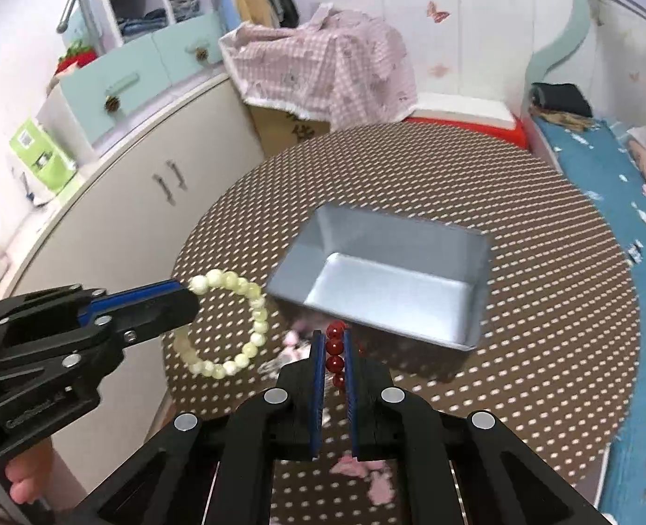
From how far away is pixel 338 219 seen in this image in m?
0.247

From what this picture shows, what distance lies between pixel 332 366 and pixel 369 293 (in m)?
0.142

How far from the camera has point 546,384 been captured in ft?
0.537

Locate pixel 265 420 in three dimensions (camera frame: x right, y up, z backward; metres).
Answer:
(-0.015, -0.041, -0.067)

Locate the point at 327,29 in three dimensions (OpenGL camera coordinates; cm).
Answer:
(1.0, 118.7, -111.2)

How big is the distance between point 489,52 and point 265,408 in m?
1.739

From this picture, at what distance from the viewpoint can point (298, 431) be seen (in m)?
0.067

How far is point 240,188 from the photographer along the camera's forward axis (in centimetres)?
41.3

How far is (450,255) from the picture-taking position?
22.1 centimetres

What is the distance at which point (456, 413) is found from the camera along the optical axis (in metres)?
0.173

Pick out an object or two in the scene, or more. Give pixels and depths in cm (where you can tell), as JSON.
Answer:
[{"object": "grey metal box", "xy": [398, 279], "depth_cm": 25.6}, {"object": "cream cabinet", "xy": [160, 185], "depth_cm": 77.2}, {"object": "polka-dot tablecloth", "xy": [547, 288], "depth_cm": 21.4}, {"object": "dark red bead bracelet", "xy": [336, 353]}]

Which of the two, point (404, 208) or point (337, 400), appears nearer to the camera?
point (337, 400)

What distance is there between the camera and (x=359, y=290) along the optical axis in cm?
25.7

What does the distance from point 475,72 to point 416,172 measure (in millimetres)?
1403

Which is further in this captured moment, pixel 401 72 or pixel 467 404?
pixel 401 72

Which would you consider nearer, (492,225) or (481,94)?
(492,225)

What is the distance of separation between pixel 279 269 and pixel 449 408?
0.163 m

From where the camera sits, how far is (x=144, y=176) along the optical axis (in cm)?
71.0
